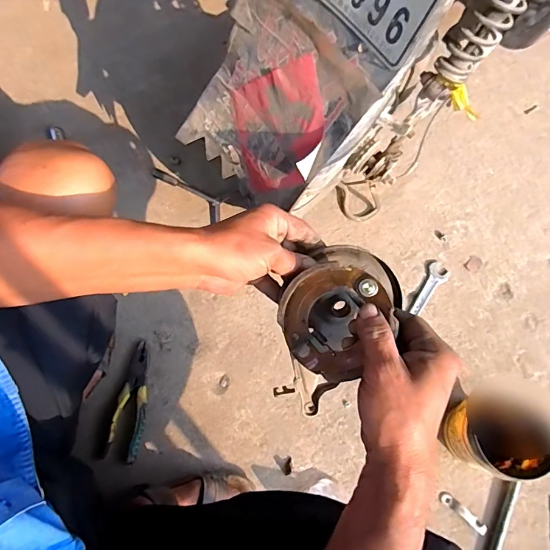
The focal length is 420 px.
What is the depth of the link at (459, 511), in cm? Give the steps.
Edges: (439, 492), (486, 532)
Real span across the line of sight: about 9.7 cm
Apparent span = sqrt((486 - 439)^2 + (532 - 492)^2) = 62 px
Distance from the camera = focal length * real span / apparent span = 420 * 9.7 / 62 = 65.7 cm
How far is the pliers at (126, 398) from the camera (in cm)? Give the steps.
Edges: (146, 341), (117, 457)
Real span across the line of sight: about 19.4 cm
Apparent span = sqrt((146 - 117)^2 + (457 - 341)^2) = 120 px
Distance from the camera = focal length * real span / apparent span = 420 * 19.4 / 120 = 67.9 cm
